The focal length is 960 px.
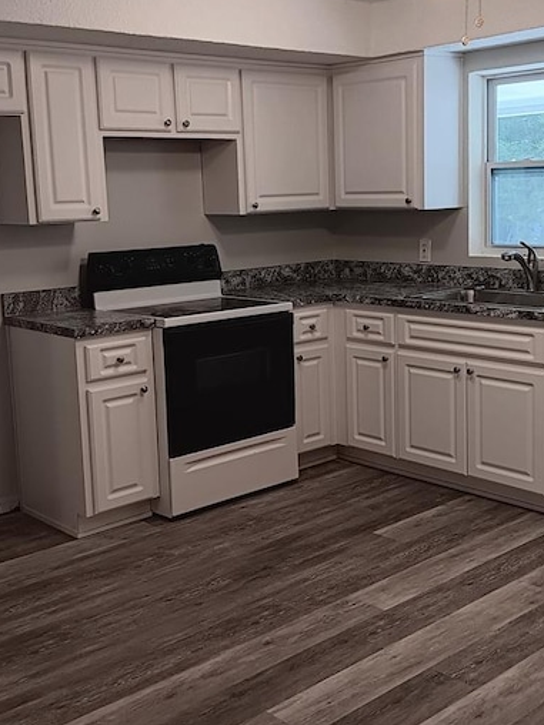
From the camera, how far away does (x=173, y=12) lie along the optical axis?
13.1 ft

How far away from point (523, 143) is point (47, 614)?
3167mm

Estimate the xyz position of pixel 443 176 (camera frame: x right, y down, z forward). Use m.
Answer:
(0.87, -0.95, 4.81)

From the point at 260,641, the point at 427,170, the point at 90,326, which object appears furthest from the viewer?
the point at 427,170

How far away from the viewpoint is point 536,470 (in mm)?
4050

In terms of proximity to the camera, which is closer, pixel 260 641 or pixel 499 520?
pixel 260 641

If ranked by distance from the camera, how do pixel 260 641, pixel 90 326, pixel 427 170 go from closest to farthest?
1. pixel 260 641
2. pixel 90 326
3. pixel 427 170

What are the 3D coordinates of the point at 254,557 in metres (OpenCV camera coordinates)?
(-0.06, 0.76, 3.80)

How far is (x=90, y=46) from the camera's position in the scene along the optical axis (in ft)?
13.5

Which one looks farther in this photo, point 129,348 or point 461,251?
point 461,251

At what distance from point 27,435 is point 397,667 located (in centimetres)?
213

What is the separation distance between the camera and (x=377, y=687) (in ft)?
9.23

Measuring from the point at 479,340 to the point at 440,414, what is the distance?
17.3 inches

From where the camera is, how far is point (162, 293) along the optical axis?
15.5 feet

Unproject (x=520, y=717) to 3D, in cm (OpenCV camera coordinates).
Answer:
(68, 97, 262)

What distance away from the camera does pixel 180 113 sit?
14.6 ft

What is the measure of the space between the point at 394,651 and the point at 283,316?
189 centimetres

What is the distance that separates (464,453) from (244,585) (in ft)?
4.35

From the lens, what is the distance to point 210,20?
410cm

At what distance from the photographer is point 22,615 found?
3.39m

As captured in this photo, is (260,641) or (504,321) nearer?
(260,641)

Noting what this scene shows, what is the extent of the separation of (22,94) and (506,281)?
245 cm

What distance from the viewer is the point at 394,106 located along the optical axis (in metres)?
4.78
